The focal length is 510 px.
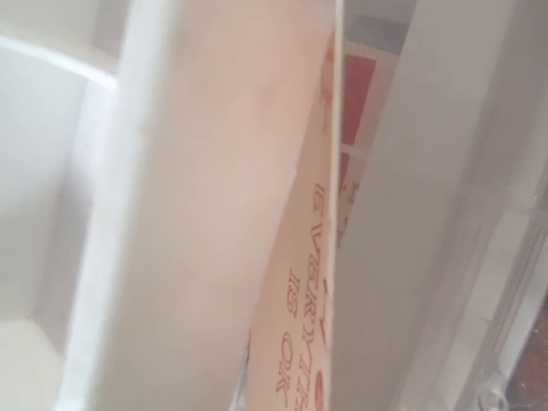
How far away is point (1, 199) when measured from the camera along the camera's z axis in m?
0.111

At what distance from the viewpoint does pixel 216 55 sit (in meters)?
0.066

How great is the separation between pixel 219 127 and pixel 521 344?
0.735ft

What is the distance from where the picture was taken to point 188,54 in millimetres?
64

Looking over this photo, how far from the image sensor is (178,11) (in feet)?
0.201

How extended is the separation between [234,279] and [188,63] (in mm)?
32

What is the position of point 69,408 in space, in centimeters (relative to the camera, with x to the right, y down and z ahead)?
(-2.8, 2.6, 7.3)

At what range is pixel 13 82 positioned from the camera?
0.104 meters

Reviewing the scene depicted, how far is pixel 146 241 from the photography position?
0.069m

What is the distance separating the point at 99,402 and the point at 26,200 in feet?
0.186

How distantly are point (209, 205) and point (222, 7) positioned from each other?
0.025m

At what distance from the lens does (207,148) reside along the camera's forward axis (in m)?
0.070

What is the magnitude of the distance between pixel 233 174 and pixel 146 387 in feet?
0.105

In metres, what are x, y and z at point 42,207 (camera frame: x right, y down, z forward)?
(-0.050, 0.000, 0.117)

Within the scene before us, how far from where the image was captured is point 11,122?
0.350ft

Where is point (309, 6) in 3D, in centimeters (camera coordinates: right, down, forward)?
(0.5, -2.7, 7.3)

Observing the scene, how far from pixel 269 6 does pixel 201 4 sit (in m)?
0.010

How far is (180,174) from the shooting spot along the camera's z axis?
6.9cm
